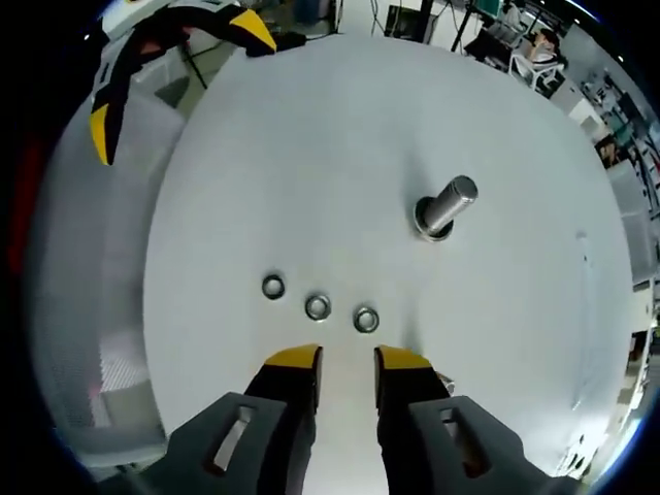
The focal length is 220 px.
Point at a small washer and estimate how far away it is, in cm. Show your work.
Pixel: (317, 304)
Edges: (317, 294), (317, 321)
Size in the image = 321 − 294 = 27 px
Real size ≈ 2.0 cm
Depth = focal length × real size ÷ size in the image = 220 × 2.0 ÷ 27 = 16.3 cm
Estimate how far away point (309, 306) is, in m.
0.159
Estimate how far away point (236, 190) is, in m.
0.183
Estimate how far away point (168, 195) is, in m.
0.183
